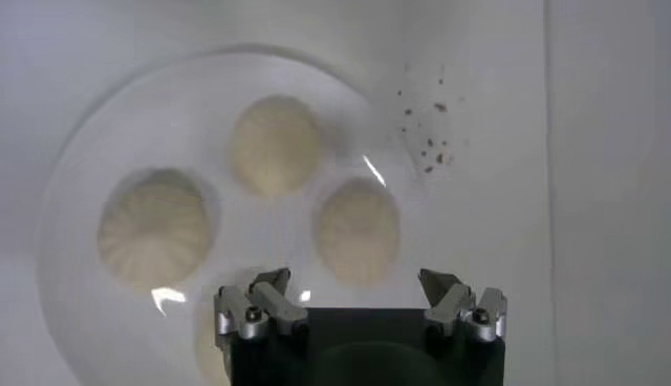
will need to grip the baozi, how wide is it
Report lengths in cm. Tell me briefly.
The baozi measures 8.4 cm across.
